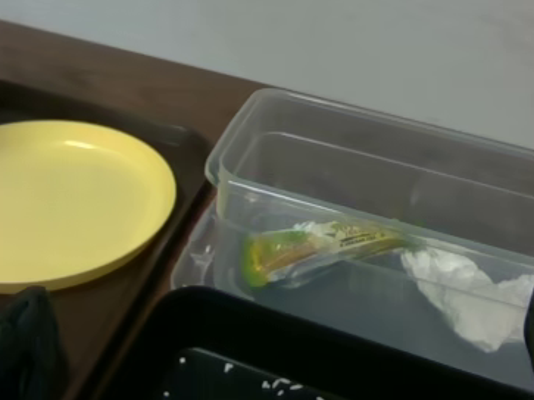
the yellow plate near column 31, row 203 approach depth from fingertips (cm): 22.6
the yellow plate offset from gripper (L/R) (cm): 18.3 to the left
